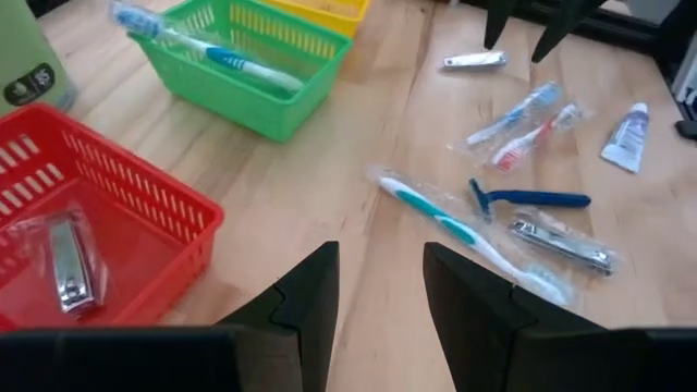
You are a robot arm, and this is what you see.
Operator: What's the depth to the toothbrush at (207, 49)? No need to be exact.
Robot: 30 centimeters
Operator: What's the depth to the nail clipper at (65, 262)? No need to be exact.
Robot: 21 centimeters
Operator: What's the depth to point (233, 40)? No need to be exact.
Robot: 36 centimeters
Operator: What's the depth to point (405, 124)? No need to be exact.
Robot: 35 centimeters
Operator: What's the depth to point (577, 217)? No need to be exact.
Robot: 31 centimeters
